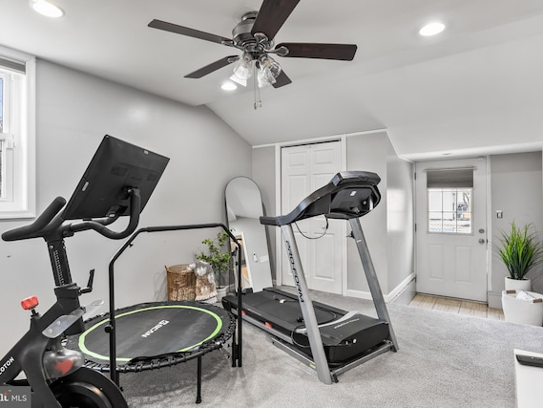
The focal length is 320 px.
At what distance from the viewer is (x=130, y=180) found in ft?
4.93

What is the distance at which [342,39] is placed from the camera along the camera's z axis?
2413 millimetres

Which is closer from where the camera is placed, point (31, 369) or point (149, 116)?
point (31, 369)

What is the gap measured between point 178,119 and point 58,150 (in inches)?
56.3

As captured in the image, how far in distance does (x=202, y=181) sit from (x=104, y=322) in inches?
83.6

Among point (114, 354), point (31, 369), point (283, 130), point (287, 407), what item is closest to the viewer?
point (31, 369)

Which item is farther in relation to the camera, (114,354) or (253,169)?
(253,169)

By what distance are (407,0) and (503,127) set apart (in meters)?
2.44

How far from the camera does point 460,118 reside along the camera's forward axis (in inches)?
138

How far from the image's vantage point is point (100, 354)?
206cm

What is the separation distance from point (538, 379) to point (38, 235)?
219cm

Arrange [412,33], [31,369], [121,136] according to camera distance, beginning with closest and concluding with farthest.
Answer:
1. [31,369]
2. [412,33]
3. [121,136]

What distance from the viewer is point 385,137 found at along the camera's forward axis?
158 inches

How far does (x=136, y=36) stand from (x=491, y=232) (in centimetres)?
530

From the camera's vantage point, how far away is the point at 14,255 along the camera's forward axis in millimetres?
2549

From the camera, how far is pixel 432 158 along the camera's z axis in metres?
5.04

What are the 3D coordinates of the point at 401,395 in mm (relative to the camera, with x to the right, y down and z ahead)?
(829, 1219, 2055)

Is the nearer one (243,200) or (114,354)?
(114,354)

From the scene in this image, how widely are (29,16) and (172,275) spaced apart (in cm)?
259

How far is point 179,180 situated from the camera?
155 inches

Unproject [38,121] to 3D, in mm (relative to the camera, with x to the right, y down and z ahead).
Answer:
(-1964, -693, 2698)

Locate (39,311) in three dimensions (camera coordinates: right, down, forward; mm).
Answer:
(-1935, 891, 2669)

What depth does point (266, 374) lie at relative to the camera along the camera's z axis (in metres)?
2.32
